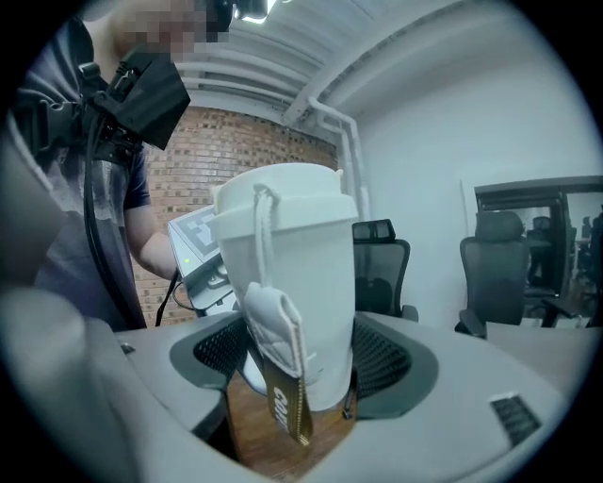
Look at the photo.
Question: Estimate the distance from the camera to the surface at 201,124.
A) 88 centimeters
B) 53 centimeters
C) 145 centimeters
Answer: A

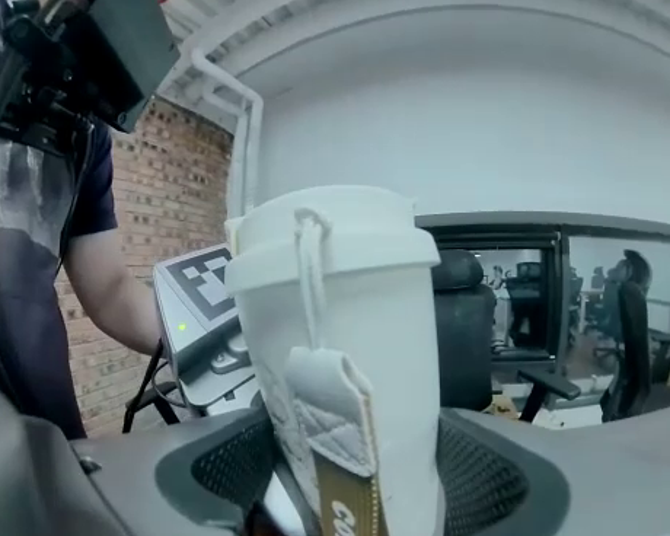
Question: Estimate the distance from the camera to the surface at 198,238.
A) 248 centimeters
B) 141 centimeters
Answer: B

